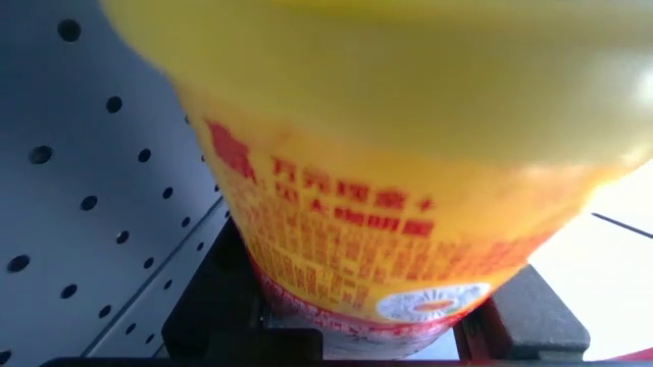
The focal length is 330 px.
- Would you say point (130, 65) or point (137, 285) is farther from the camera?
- Point (137, 285), I'd say.
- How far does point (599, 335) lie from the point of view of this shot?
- I'd estimate 20.8 centimeters.
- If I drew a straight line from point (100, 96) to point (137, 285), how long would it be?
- Around 8.7 centimeters, point to point.
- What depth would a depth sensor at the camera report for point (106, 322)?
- About 14.0 centimeters.
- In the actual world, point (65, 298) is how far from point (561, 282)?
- Just about 27.8 centimeters.
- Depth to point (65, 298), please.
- About 11.8 centimeters from the camera.
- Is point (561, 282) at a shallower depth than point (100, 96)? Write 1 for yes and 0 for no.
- 0
